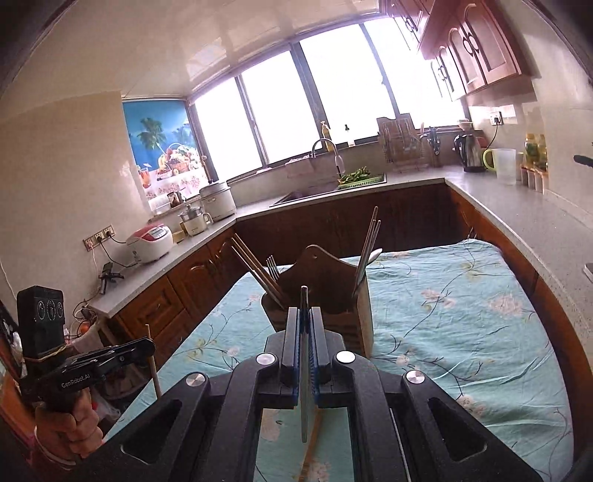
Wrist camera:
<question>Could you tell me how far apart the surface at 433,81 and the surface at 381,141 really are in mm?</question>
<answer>Approx. 781 millimetres</answer>
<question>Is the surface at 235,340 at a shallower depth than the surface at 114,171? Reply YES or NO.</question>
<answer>YES</answer>
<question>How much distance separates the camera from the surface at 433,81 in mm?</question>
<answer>Approx. 1179 millimetres</answer>
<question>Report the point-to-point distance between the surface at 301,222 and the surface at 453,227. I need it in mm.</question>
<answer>Approx. 941 millimetres</answer>
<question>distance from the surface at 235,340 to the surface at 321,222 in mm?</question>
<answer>Approx. 1069 millimetres</answer>
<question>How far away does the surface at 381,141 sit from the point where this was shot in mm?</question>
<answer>Approx. 1387 millimetres</answer>
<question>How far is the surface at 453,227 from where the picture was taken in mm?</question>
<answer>Approx. 1059 millimetres</answer>
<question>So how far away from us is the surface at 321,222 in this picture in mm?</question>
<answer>Approx. 1425 millimetres</answer>
